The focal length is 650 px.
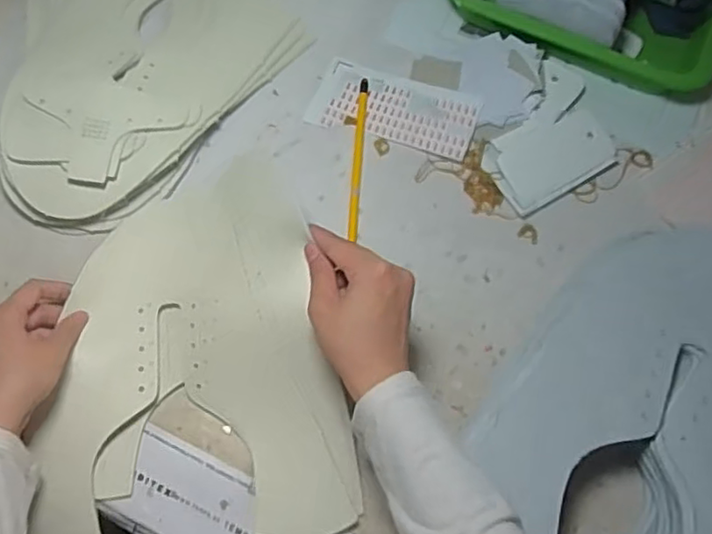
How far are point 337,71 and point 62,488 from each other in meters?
0.43

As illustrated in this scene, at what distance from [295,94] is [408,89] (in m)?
0.10

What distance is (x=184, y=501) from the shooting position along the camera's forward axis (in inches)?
18.68

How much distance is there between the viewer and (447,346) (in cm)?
54.2

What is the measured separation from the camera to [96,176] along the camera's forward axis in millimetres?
508

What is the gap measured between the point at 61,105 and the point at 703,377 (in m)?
0.54

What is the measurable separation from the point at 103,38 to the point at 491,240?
396 mm

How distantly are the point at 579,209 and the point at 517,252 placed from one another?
73mm

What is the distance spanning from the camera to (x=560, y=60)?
637mm

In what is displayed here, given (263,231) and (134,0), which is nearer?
(263,231)

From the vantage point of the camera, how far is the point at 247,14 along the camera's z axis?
61.9 centimetres

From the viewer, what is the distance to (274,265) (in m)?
0.50

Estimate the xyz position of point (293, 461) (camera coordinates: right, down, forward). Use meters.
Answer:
(-0.048, 0.145, 0.484)

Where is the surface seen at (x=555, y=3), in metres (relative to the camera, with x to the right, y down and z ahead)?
(0.172, -0.230, 0.582)

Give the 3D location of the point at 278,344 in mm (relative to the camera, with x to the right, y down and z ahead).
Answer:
(-59, 58, 484)

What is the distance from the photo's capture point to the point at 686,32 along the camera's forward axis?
2.132 feet

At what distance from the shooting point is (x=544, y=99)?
24.15 inches

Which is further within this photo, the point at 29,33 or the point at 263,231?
the point at 29,33

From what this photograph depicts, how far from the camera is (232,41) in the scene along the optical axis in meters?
0.60

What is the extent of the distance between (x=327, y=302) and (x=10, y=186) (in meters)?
0.29

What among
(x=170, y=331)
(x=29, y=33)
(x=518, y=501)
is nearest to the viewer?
(x=518, y=501)

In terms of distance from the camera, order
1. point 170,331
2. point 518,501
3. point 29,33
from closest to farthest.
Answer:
1. point 518,501
2. point 170,331
3. point 29,33
